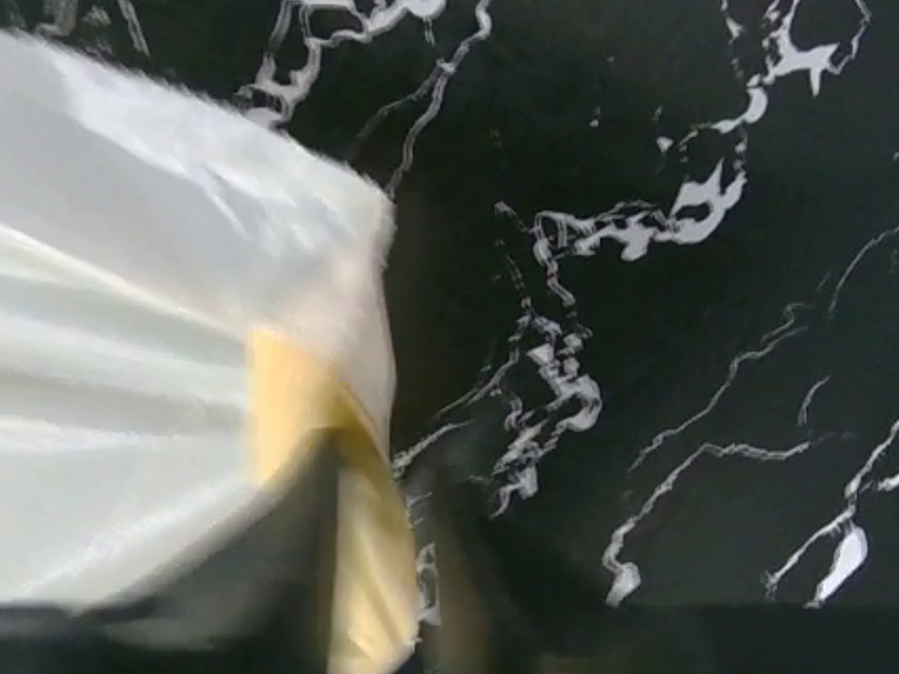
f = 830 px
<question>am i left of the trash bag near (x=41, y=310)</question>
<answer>nope</answer>
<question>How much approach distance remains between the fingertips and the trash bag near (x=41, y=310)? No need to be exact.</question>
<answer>~4 inches</answer>
